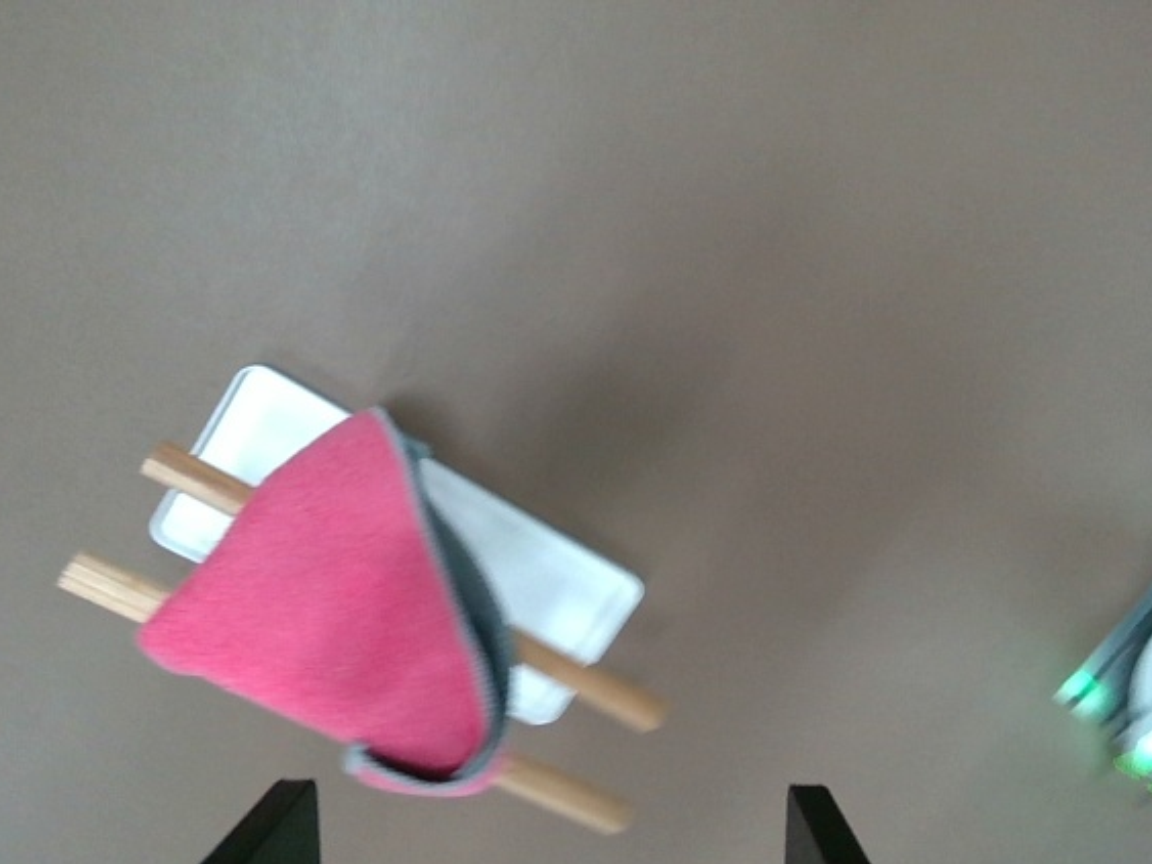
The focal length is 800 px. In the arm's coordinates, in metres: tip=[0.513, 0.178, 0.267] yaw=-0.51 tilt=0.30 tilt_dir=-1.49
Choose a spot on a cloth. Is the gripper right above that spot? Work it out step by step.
Cloth: pixel (322, 596)
Where the gripper would land: (495, 449)
Offset right in the picture ≈ -0.072 m
Offset up in the picture ≈ -0.019 m
Picture right, in the arm's axes = (cos(yaw), sin(yaw)) = (cos(-0.51), sin(-0.51)) = (0.873, -0.488)
Picture up, in the arm's axes = (-sin(yaw), cos(yaw)) = (0.488, 0.873)
Move = offset right × picture right + offset up × picture up = -0.072 × (0.873, -0.488) + (-0.019) × (0.488, 0.873) = (-0.072, 0.019) m
New position = tip + move = (0.513, 0.178) + (-0.072, 0.019) = (0.441, 0.197) m
Distance to move = √((-0.072)² + 0.019²) = 0.074 m
Lined up (within 0.02 m)? 0.074 ≥ 0.02, so no
